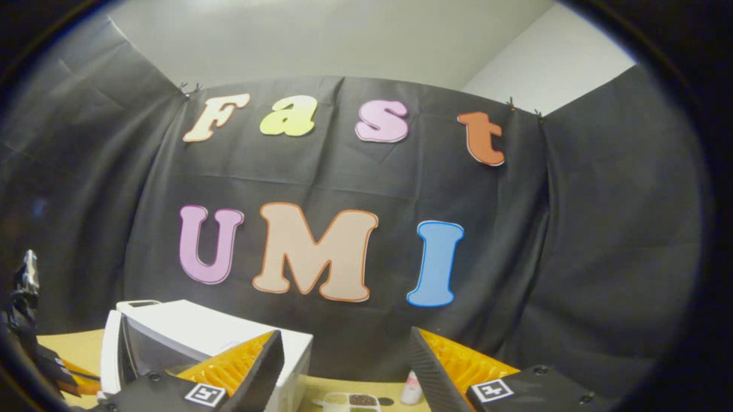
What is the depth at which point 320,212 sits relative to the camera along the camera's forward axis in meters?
0.737

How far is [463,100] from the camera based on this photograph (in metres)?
0.883

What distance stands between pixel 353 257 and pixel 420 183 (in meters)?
0.346

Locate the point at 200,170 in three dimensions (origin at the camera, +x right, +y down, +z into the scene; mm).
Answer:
(-627, -175, 760)

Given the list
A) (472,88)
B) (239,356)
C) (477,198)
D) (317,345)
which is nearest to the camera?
(239,356)

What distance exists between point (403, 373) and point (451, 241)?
1.740 ft

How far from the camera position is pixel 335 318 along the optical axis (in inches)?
25.75

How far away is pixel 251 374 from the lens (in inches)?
2.88

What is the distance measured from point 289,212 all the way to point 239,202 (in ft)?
0.610

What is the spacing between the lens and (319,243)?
711mm

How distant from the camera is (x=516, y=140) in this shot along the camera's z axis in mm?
800

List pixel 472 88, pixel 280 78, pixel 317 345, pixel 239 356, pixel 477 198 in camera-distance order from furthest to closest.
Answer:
pixel 472 88, pixel 280 78, pixel 477 198, pixel 317 345, pixel 239 356

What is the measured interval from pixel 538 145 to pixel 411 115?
55.0 centimetres

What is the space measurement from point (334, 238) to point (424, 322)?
1.392ft

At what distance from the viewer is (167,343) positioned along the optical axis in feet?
0.840

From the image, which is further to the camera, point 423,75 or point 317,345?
point 423,75

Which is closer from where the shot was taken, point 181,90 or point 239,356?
point 239,356

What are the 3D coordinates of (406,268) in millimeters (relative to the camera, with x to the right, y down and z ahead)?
(127, 215, 711)

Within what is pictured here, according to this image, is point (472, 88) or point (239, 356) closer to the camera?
point (239, 356)

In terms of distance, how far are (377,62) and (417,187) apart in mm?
1498

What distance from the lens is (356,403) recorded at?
1.451ft

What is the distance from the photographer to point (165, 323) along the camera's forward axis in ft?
1.033

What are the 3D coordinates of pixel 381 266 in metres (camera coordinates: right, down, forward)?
(0.049, 0.205, 0.707)
